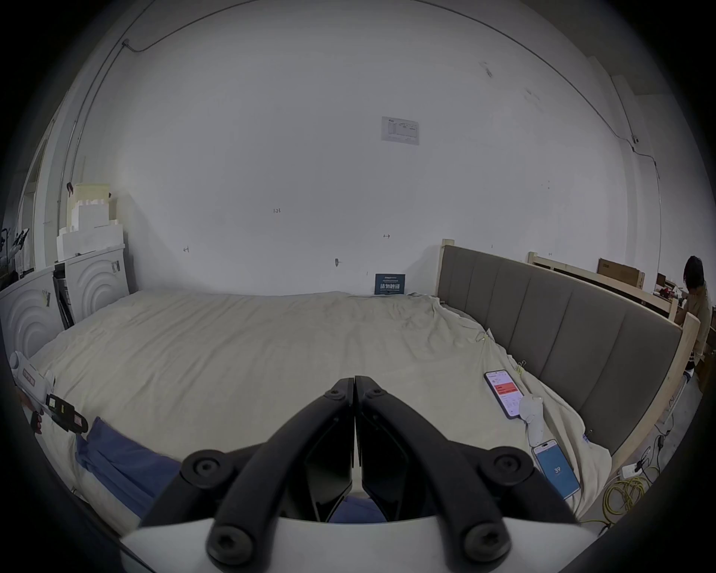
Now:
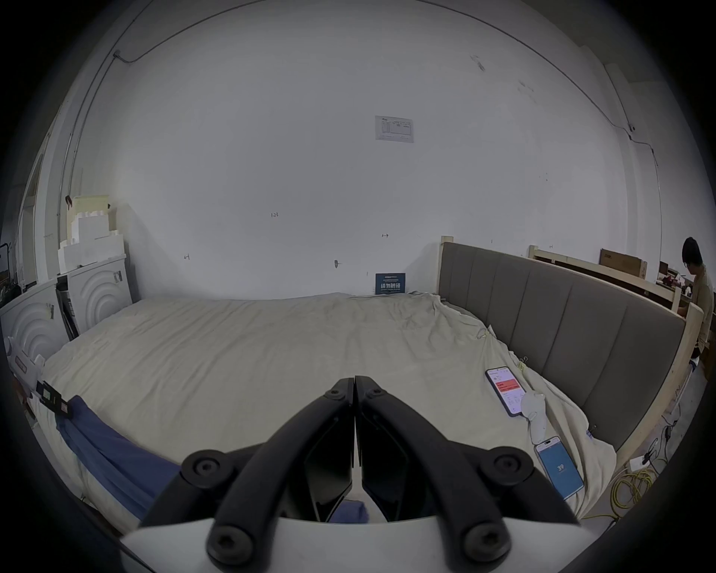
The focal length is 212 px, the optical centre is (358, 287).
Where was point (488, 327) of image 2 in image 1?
[487, 330]
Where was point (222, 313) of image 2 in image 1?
[220, 308]
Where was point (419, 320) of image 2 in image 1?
[418, 321]
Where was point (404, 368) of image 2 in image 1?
[403, 368]
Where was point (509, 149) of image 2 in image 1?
[512, 156]
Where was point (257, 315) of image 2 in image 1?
[256, 311]
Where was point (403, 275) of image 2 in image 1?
[403, 276]
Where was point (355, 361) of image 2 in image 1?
[355, 360]
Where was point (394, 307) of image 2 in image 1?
[393, 307]
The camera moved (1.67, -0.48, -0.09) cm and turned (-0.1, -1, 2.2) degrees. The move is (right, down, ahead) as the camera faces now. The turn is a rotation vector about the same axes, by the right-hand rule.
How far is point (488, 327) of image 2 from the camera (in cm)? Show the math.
Same point in image 1: (487, 330)
Lens distortion: too large to triangulate
Estimated depth ≈ 66.7 cm
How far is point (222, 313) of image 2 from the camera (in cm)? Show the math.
Same point in image 1: (220, 308)
Lens distortion: too large to triangulate
Estimated depth ≈ 87.4 cm
